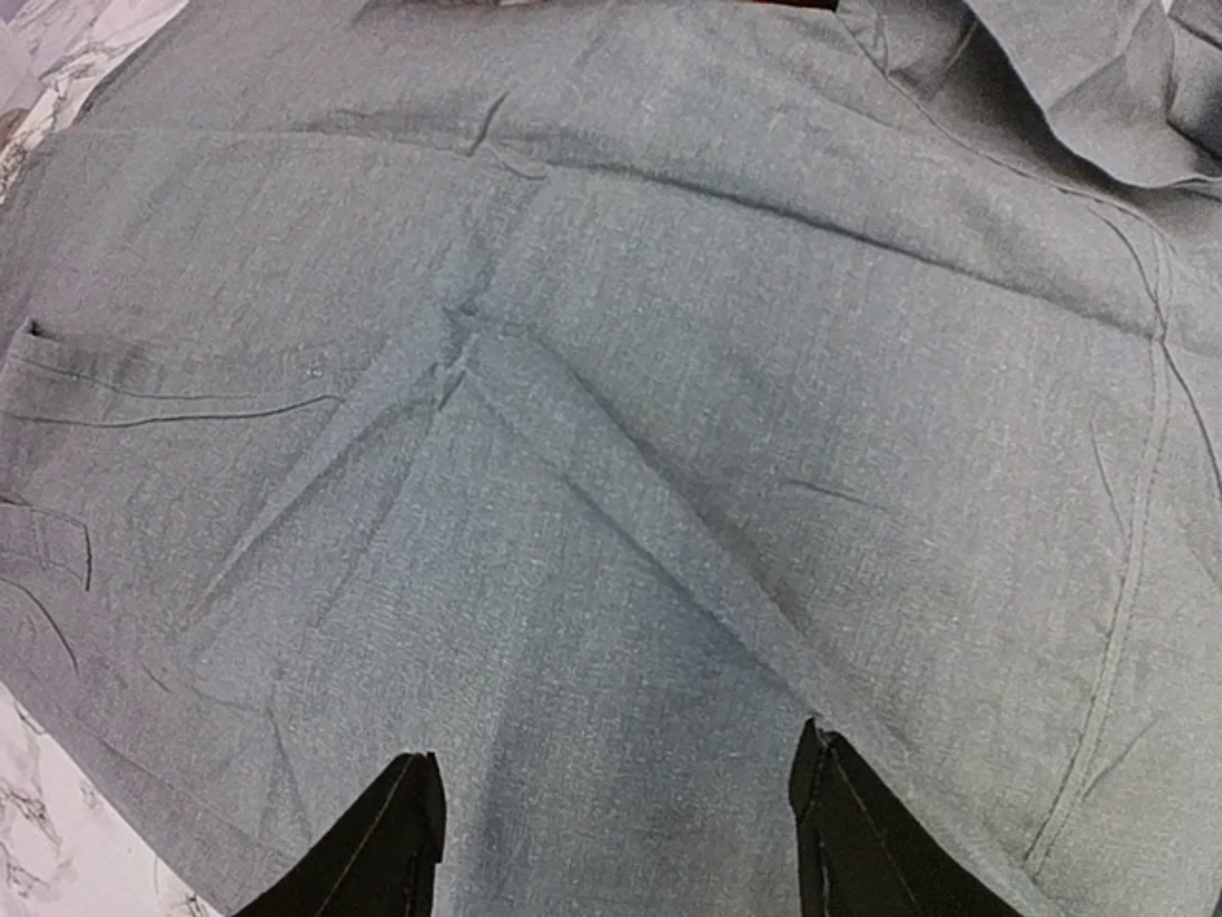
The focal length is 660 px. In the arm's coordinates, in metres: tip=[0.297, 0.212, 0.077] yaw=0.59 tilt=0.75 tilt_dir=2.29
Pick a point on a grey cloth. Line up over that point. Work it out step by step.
Grey cloth: pixel (566, 400)
Spot straight below the gripper: (630, 735)
Error right in the picture ≈ -0.016 m
Error up in the picture ≈ 0.090 m
Picture right, in the arm's axes = (cos(yaw), sin(yaw)) = (cos(0.59), sin(0.59)) = (0.831, 0.556)
Picture up, in the arm's axes = (-sin(yaw), cos(yaw)) = (-0.556, 0.831)
Move = error right × picture right + error up × picture up = -0.016 × (0.831, 0.556) + 0.090 × (-0.556, 0.831) = (-0.063, 0.066) m
New position = tip + move = (0.297, 0.212) + (-0.063, 0.066) = (0.234, 0.278) m
Length of the move = √((-0.063)² + 0.066²) = 0.091 m
Lined up before moving (within 0.02 m)? 0.091 ≥ 0.02, so no
